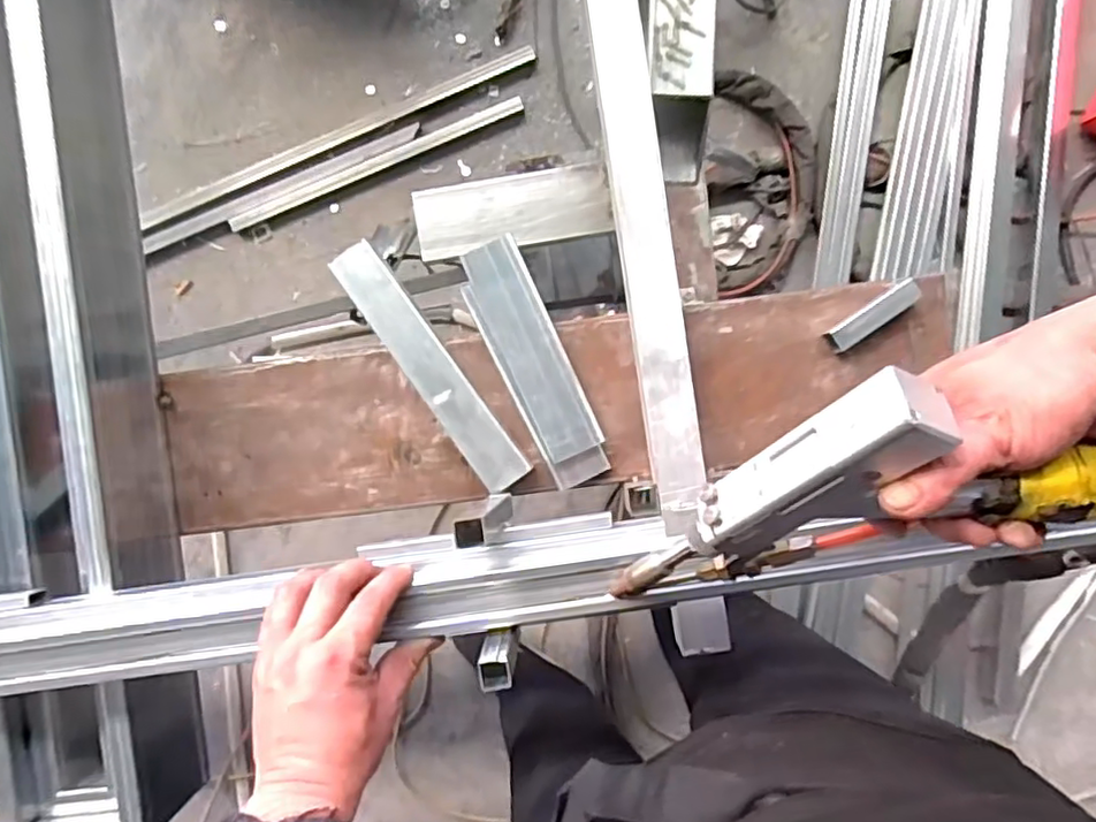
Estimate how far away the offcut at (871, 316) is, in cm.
61.0
